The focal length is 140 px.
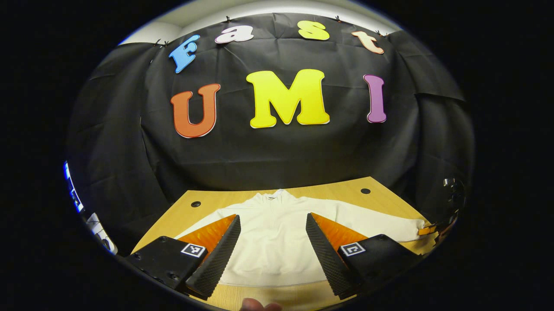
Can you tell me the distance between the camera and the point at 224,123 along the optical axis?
56.1cm

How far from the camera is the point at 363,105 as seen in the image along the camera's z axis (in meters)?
0.494

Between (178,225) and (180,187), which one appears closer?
(178,225)

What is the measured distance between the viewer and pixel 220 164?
0.622m

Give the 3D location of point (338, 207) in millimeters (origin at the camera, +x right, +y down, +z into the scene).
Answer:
(239, 214, 457)

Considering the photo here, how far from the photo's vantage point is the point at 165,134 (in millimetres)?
566

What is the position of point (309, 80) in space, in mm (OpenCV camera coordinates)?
(141, -370, 481)

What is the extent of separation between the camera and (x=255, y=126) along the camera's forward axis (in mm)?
555

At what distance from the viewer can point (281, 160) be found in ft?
2.000

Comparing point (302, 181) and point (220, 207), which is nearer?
point (220, 207)

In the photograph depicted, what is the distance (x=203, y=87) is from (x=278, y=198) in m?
0.675

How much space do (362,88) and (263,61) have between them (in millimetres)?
470

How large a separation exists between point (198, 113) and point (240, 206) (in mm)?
509

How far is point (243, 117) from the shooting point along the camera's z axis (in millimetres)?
547

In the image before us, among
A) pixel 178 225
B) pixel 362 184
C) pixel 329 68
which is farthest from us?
pixel 362 184

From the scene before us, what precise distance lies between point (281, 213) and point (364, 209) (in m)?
0.321

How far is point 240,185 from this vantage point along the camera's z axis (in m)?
0.666

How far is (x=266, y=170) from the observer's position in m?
0.630

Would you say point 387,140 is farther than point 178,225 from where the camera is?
Yes

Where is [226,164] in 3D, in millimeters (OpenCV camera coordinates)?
(-229, 34, 621)

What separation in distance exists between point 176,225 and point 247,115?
0.592 meters

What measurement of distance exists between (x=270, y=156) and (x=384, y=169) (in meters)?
0.656

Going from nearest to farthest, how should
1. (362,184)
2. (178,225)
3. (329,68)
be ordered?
1. (178,225)
2. (329,68)
3. (362,184)
